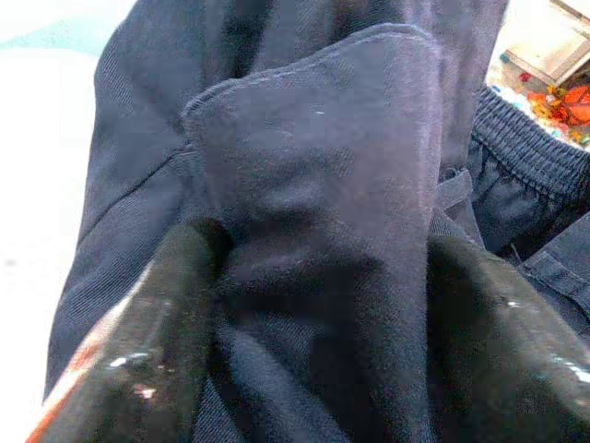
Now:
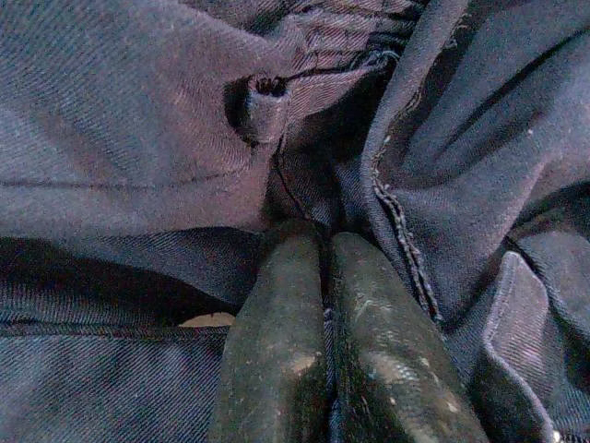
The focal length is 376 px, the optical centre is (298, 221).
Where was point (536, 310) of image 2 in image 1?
out of view
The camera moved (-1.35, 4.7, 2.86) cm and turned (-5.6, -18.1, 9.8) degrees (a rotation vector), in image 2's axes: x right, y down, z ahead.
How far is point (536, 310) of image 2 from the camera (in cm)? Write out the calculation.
Same point in image 1: out of view, so can't triangulate
Estimated depth ≈ 7.8 cm
